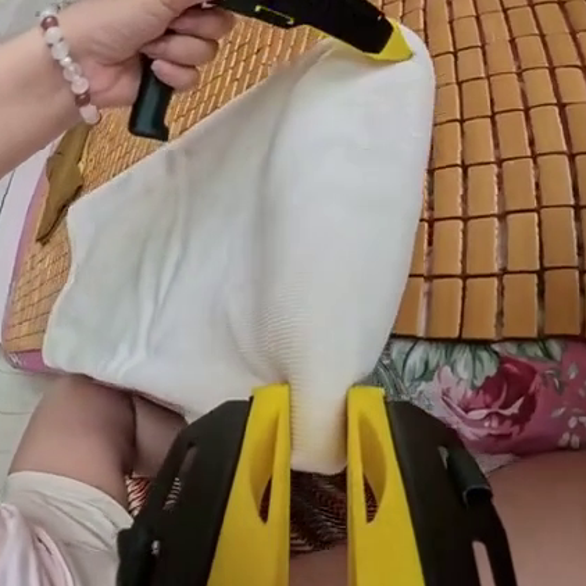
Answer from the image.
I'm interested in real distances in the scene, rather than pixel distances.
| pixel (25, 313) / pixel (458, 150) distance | 42.1 inches |
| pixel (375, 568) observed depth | 2.2 inches |
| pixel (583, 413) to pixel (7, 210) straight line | 63.7 inches |
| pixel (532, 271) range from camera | 7.5 inches |
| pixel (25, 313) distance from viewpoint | 36.0 inches |
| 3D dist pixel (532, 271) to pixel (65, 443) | 22.3 inches |
